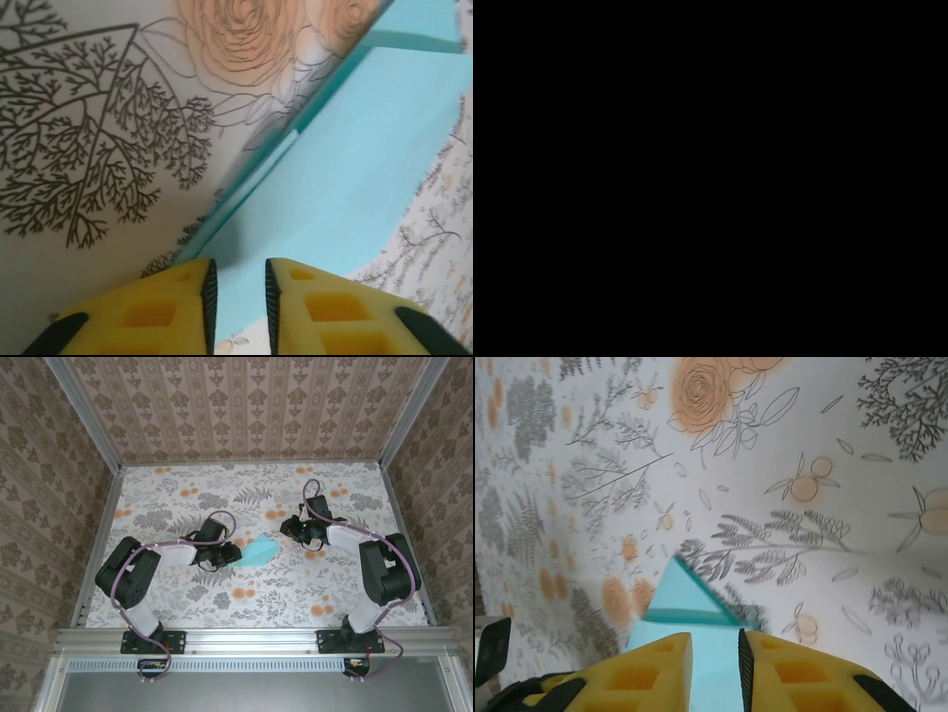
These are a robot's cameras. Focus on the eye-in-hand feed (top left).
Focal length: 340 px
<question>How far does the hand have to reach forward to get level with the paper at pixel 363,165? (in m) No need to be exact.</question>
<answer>Roughly 0.05 metres.</answer>
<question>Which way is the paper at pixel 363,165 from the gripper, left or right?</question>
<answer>Right.</answer>
